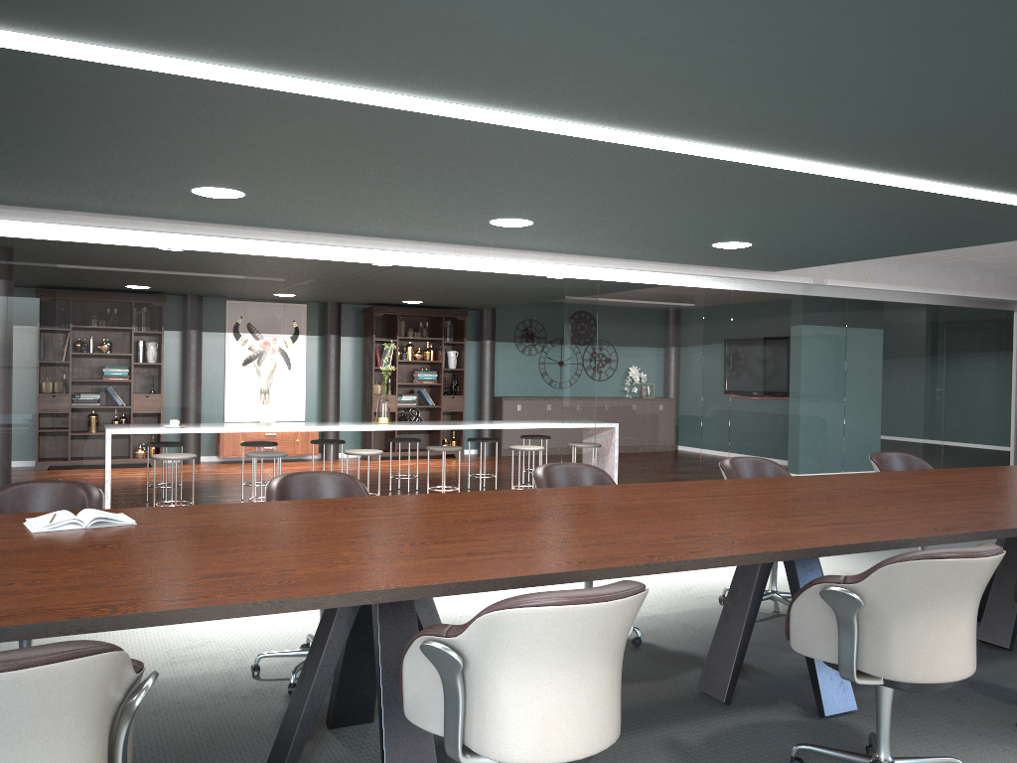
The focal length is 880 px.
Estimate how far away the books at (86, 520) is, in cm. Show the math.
Opposite edges: (24, 523), (126, 515)
Real span ~ 31.3 cm
Apparent span = sqrt((126 - 24)**2 + (523 - 515)**2) = 102 px
Distance from the camera = focal length * real span / apparent span = 880 * 31.3 / 102 = 270.0 cm
